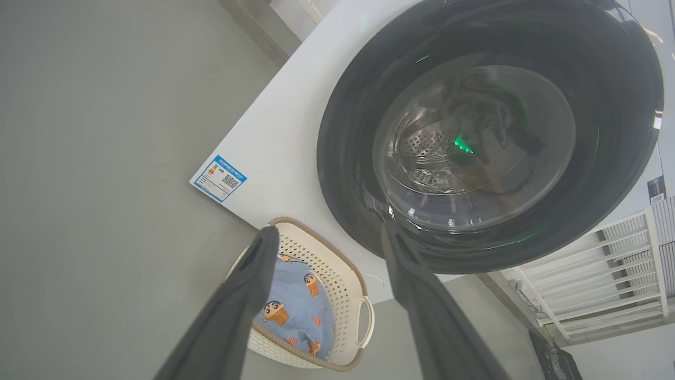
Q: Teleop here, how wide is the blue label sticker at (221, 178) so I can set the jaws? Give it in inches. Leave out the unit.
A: 2.4
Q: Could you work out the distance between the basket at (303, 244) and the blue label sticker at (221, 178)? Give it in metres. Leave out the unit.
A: 0.212
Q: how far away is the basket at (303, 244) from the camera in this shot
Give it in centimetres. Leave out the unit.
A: 56.0
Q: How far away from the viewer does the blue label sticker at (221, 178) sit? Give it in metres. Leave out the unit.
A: 0.487
